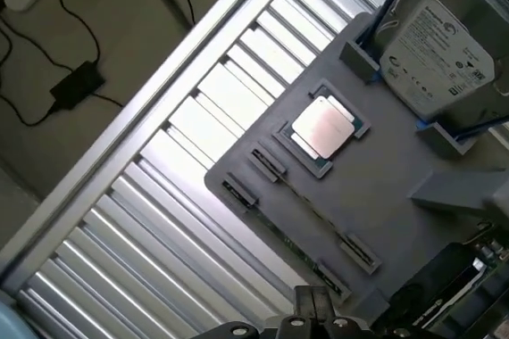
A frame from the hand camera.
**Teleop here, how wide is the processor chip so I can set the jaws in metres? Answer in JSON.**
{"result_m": 0.042}

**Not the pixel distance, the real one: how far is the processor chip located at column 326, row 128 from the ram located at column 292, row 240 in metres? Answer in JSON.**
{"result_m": 0.101}

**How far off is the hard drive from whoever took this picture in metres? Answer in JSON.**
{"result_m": 0.218}

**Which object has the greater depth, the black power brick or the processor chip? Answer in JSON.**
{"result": "black power brick"}

